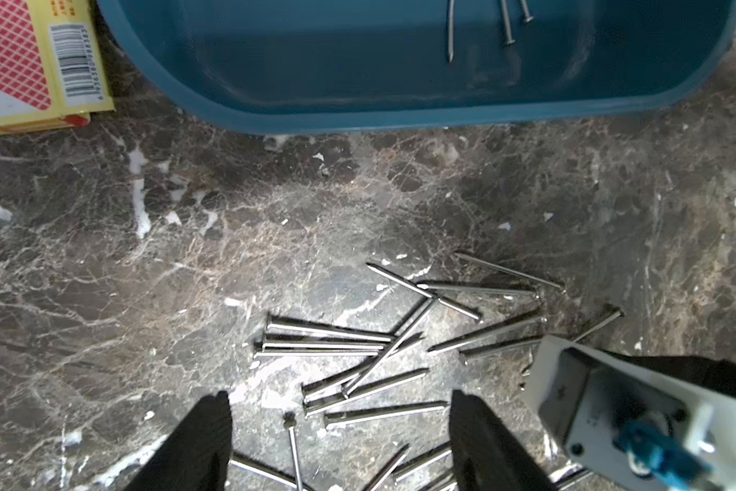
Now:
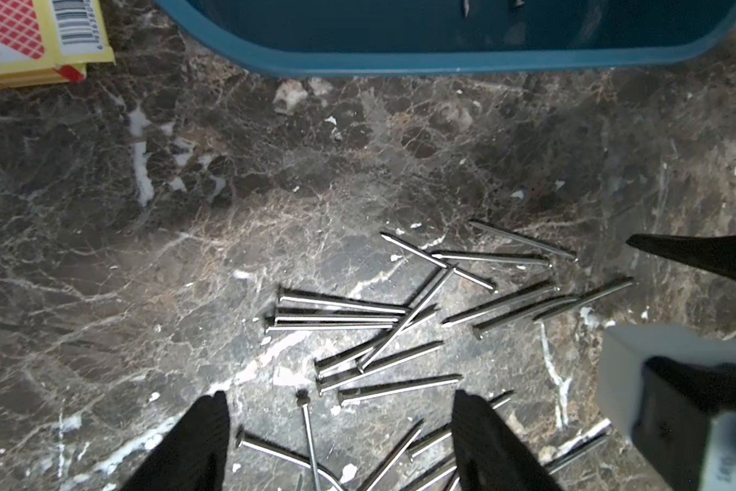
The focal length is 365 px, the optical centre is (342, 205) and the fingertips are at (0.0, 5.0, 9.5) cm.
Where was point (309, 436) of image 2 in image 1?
[295, 457]
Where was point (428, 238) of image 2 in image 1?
[414, 268]
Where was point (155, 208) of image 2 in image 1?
[152, 240]
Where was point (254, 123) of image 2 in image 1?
[245, 160]
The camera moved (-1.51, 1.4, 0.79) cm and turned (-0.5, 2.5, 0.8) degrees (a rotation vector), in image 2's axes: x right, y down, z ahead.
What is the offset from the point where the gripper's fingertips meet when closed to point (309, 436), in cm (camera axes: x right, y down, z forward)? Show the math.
In image 1: (295, 457)
Lens distortion: small
With the camera's turn undone = (295, 457) rotated by (0.5, -2.5, -0.8) degrees = (283, 455)
Parallax in x = 283 - 309 = -26 px
Pixels from centre = 283 - 342 = -59 px
Depth = (focal length * move right - pixels from centre * move ahead) / parallax = (365 * (-1.51) - (-59) * 0.79) / (-26) = (-551.15 - (-46.61)) / (-26) = -504.54 / (-26) = 19.4 cm
Right of the camera ≈ -1.8 cm
Down from the camera ≈ 11.5 cm
From the fingertips = (right, down, depth) - fingertips = (-1.8, 11.5, 19.4) - (0.0, 5.0, 9.5) = (-1.8, 6.5, 9.9) cm
Between the fingers? no
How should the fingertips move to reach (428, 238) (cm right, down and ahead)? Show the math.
In image 1: (414, 268)
Lens distortion: small
With the camera's turn undone = (414, 268) rotated by (0.5, -2.5, -0.8) degrees = (398, 263)
Parallax in x = 398 - 428 = -30 px
Pixels from centre = 398 - 342 = 56 px
Depth = (focal length * move right - pixels from centre * move ahead) / parallax = (365 * (-1.51) - 56 * 0.79) / (-30) = (-551.15 - 44.24) / (-30) = -595.39 / (-30) = 19.8 cm
Right of the camera = (x - centre x) * depth / focal length = (428 - 342) * 19.8 / 365 = 4.7 cm
Down from the camera = (y - centre y) * depth / focal length = (238 - 205) * 19.8 / 365 = 1.8 cm
From the fingertips = (right, down, depth) - fingertips = (4.7, 1.8, 19.8) - (0.0, 5.0, 9.5) = (4.7, -3.2, 10.3) cm
Between the fingers? no
